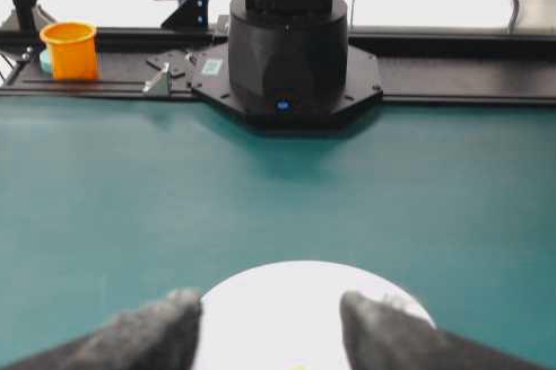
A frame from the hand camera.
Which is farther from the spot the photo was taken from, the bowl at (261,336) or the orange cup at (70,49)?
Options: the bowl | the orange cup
the orange cup
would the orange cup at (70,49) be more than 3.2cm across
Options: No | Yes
Yes
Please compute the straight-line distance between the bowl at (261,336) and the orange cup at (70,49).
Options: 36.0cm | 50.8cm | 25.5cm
50.8cm
